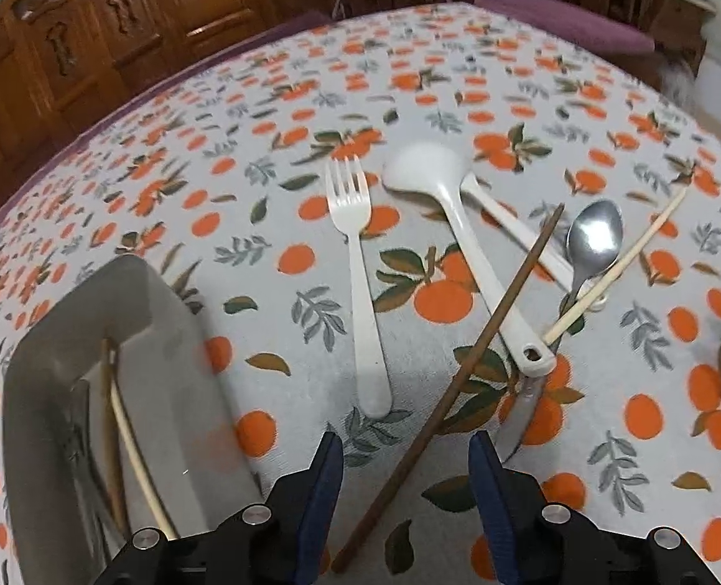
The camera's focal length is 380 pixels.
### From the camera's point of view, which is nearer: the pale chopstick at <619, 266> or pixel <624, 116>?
The pale chopstick at <619, 266>

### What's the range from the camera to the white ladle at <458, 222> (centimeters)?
Roughly 19.4 cm

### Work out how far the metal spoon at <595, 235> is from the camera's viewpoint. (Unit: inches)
Roughly 6.3 in

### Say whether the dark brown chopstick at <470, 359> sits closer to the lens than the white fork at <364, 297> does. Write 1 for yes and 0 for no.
1

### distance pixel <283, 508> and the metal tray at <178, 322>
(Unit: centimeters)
Roughly 11.2 cm

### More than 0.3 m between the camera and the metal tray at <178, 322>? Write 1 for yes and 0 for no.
0

